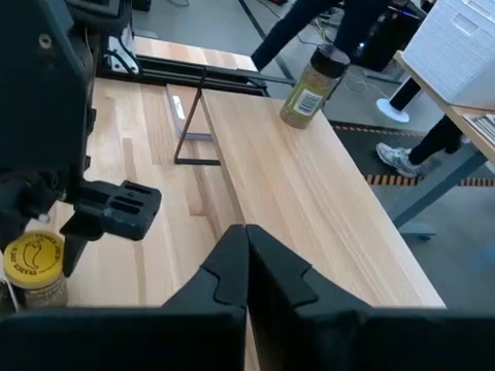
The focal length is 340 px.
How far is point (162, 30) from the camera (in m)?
2.551
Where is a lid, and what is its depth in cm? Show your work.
Location: (34, 253)
Endpoints: (34, 231), (34, 288)
Apparent size = 288 - 231 = 57 px
True size ≈ 4.8 cm
Depth = focal length × true size / apparent size = 340 × 4.8 / 57 = 28.6 cm
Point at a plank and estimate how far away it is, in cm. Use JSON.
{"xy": [298, 184], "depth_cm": 39.3}
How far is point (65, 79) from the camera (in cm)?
14.7
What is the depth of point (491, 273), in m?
1.914
